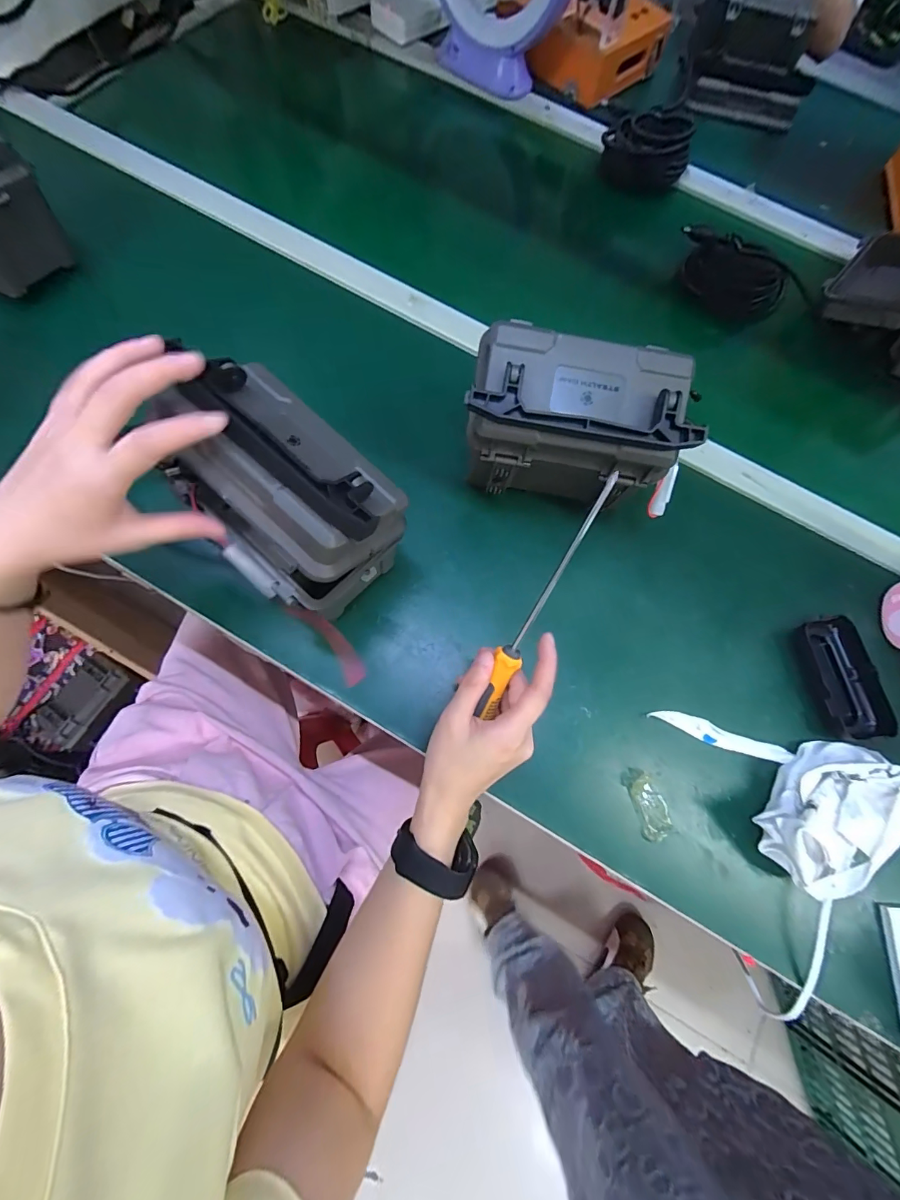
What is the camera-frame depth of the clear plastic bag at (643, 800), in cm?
36.9
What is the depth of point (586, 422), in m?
0.346
